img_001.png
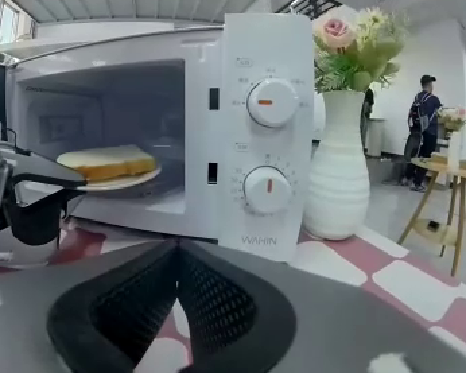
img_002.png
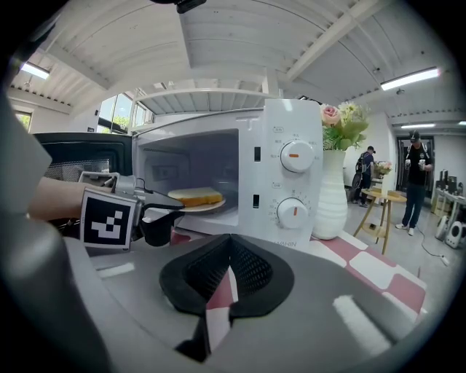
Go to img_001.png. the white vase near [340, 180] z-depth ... 26 cm
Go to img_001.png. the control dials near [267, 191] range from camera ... 17 cm
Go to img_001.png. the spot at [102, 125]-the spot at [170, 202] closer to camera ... The spot at [170, 202]
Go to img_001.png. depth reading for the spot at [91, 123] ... 40 cm
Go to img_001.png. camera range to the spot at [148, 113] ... 44 cm
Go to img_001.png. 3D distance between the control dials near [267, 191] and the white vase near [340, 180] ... 14 cm
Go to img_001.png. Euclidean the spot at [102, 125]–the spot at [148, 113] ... 13 cm
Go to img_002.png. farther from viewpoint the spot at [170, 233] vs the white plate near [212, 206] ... The white plate near [212, 206]
